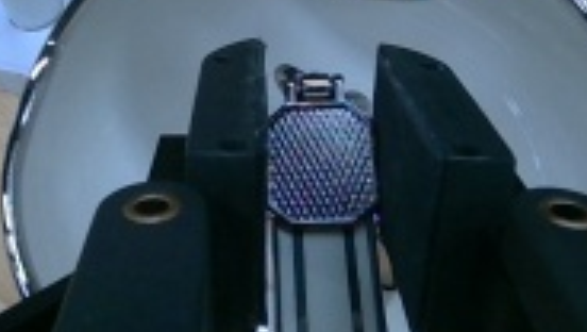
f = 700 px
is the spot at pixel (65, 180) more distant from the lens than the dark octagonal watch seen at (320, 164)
yes

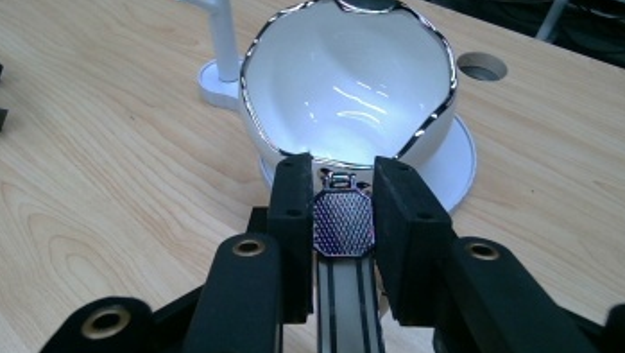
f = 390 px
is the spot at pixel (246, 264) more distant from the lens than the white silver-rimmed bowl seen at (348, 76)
no

